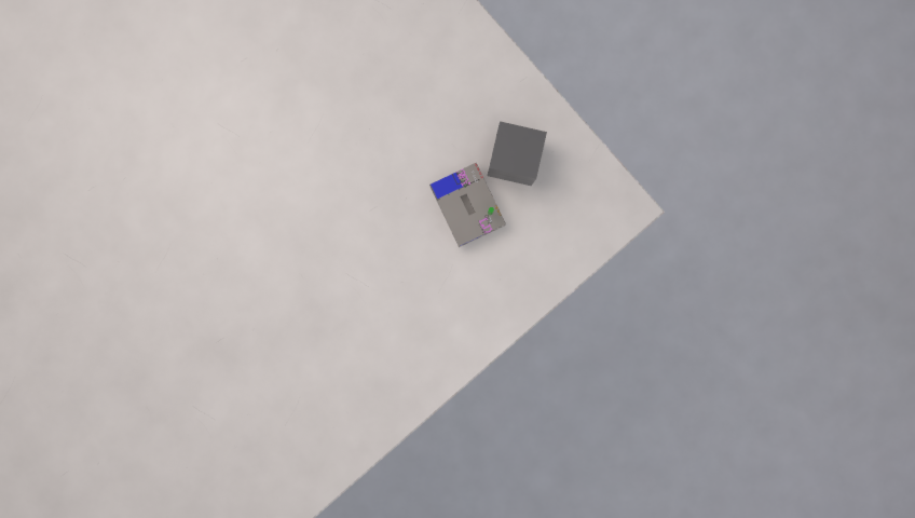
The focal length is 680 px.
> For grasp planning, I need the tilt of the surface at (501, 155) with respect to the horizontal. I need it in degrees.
0°
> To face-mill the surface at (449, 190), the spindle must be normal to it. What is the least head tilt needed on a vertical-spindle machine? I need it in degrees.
0°
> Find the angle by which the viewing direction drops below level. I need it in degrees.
88°
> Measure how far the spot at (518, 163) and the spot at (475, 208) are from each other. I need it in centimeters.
7 centimetres
